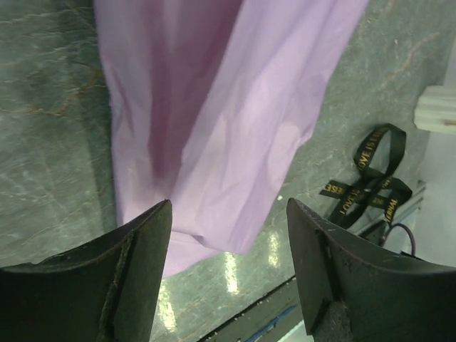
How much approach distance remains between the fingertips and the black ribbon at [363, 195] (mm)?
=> 200
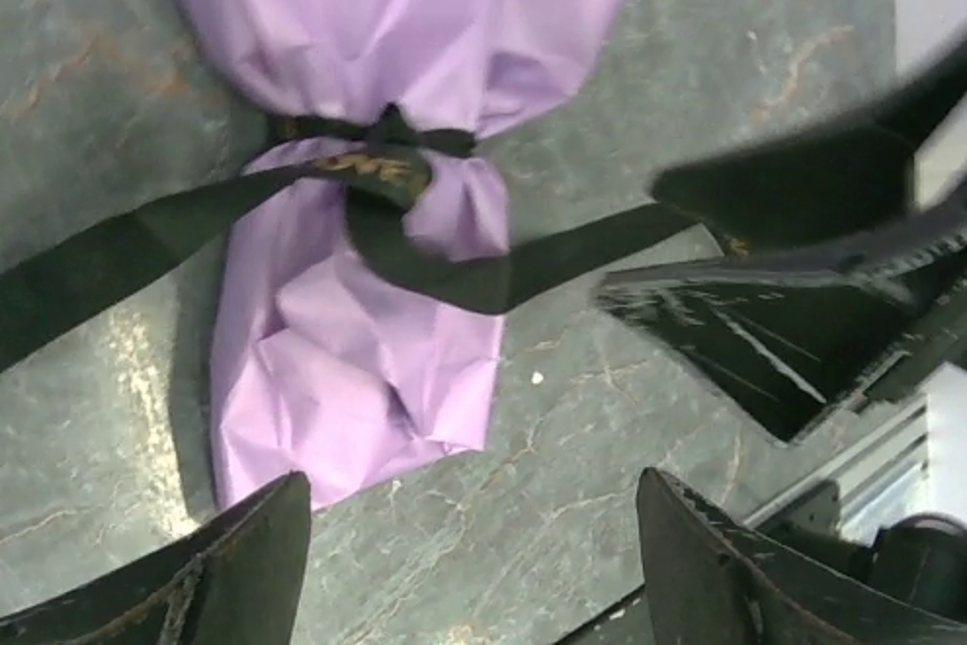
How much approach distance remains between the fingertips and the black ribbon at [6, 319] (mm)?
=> 88
